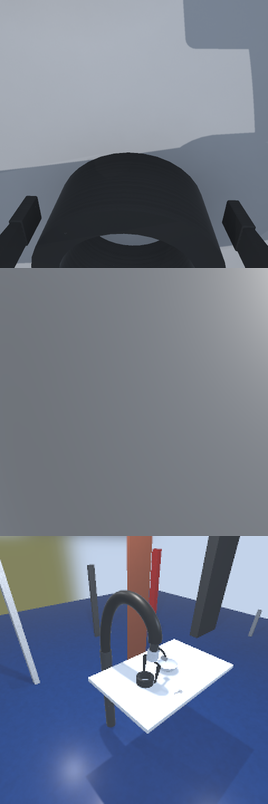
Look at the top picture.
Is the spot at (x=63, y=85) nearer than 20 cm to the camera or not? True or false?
true

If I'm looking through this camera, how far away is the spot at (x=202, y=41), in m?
The spot at (x=202, y=41) sits about 0.107 m away.

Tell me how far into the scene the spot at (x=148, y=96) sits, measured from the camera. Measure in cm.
It's about 12.1 cm away.

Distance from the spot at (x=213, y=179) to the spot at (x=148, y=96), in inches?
Straight line: 2.9 in.

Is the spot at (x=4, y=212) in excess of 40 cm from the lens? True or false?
false

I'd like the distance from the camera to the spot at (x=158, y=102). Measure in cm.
It's roughly 12.2 cm from the lens.

